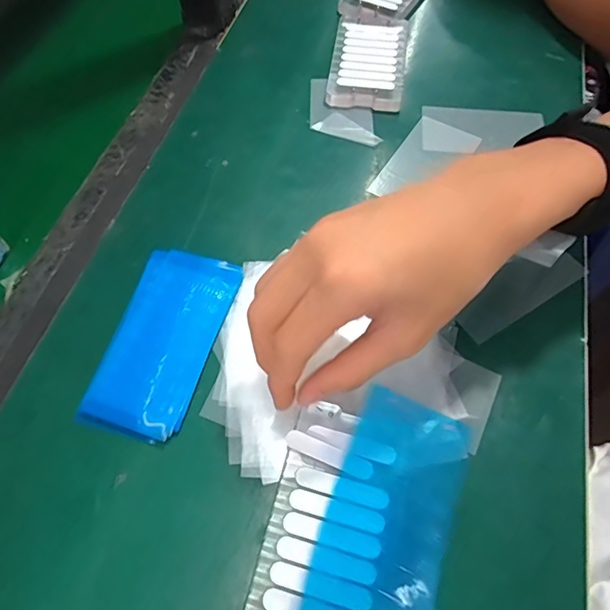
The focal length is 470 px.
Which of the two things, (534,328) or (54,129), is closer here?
(534,328)

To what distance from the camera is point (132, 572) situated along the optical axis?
0.828ft

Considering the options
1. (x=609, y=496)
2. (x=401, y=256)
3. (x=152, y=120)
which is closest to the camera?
(x=401, y=256)

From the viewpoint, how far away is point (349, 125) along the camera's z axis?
40.7 cm

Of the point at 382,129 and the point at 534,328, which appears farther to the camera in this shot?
the point at 382,129

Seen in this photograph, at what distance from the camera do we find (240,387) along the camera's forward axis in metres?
0.298

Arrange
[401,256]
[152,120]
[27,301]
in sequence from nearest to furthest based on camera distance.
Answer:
[401,256] → [27,301] → [152,120]

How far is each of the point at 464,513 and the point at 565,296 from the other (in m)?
0.169

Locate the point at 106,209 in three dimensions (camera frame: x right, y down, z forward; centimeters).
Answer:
(-15.4, -7.4, 36.1)

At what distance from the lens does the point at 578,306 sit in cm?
33.4

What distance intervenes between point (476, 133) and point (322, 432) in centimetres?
29.1

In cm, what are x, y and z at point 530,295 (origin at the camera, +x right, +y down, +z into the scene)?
(16.1, -0.7, 34.4)

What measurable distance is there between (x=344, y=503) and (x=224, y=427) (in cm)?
8.2

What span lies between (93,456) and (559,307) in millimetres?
318

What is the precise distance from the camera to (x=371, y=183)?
0.379 meters

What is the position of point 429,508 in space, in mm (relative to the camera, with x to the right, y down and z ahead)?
(68, 111, 267)

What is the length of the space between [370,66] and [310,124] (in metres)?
0.085

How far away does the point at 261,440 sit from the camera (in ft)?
0.928

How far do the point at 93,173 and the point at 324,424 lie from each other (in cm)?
27.6

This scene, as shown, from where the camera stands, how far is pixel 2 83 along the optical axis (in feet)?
1.637

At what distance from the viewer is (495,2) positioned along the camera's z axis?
1.678 feet

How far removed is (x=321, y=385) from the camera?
243 millimetres
